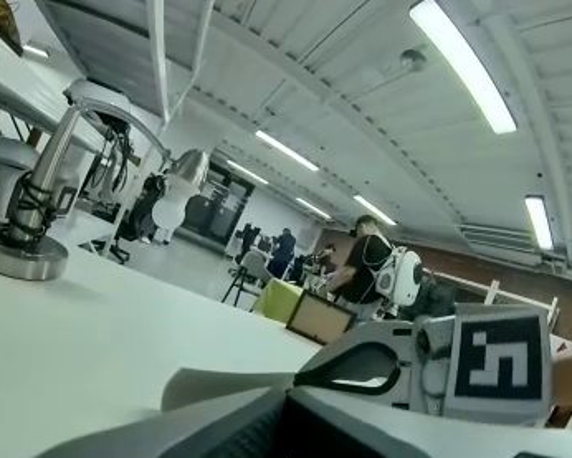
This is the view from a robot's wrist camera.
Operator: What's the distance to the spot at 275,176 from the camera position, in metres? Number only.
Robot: 4.531
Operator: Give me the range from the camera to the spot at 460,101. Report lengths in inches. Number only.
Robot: 78.1
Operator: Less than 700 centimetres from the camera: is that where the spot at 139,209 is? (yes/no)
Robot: yes
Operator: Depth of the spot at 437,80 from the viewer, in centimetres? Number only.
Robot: 192.0
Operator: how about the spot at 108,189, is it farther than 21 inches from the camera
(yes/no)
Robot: yes
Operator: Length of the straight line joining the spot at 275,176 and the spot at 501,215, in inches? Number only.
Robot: 149.9
